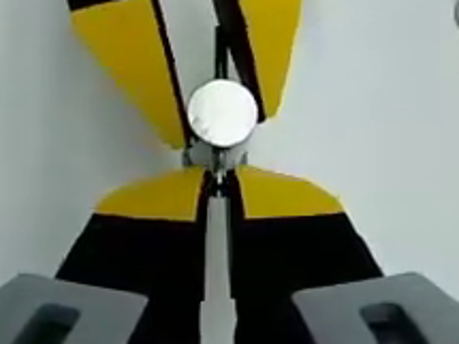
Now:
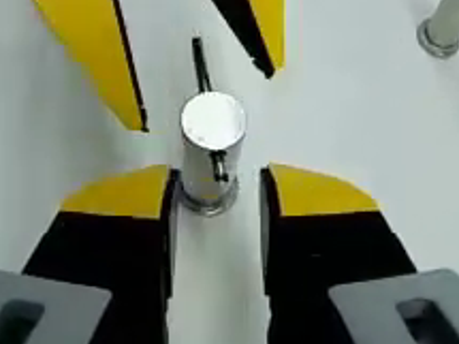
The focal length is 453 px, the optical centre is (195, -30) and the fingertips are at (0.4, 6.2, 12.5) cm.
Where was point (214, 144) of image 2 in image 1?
[219, 139]
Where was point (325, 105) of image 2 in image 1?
[353, 82]
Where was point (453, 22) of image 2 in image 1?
out of view
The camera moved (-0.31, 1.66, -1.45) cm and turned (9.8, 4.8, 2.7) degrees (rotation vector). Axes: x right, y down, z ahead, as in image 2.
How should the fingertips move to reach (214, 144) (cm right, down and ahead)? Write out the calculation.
Same point in image 1: (219, 139)
Lens distortion: significant, but it mostly cancels in the depth
Corrected for the turn = (219, 139) rotated by (-9.8, -4.8, -2.7) degrees = (192, 233)
Shift in y = 233 - 144 = 89 px
Pixels from centre = 233 - (-30) = 263 px
Depth = (focal length * move down - pixels from centre * move ahead) / shift = (453 * 1.66 - 263 * (-1.45)) / 89 = (751.98 - (-381.35)) / 89 = 1133.33 / 89 = 12.7 cm
Right of the camera ≈ 0.6 cm
Down from the camera ≈ 5.2 cm
From the fingertips = (right, down, depth) - fingertips = (0.6, 5.2, 12.7) - (0.4, 6.2, 12.5) = (0.2, -1.0, 0.2) cm
Would the fingertips close on that exact spot? maybe
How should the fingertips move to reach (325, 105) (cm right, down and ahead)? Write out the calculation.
Same point in image 1: (353, 82)
Lens distortion: significant, but it mostly cancels in the depth
Corrected for the turn = (353, 82) rotated by (-9.8, -4.8, -2.7) degrees = (326, 157)
Shift in y = 157 - 105 = 52 px
Pixels from centre = 157 - (-30) = 187 px
Depth = (focal length * move down - pixels from centre * move ahead) / shift = (453 * 1.66 - 187 * (-1.45)) / 52 = (751.98 - (-271.15)) / 52 = 1023.13 / 52 = 19.7 cm
Right of the camera ≈ 6.0 cm
Down from the camera ≈ 6.2 cm
From the fingertips = (right, down, depth) - fingertips = (6.0, 6.2, 19.7) - (0.4, 6.2, 12.5) = (5.6, 0.0, 7.2) cm
Would the fingertips close on that exact spot? no
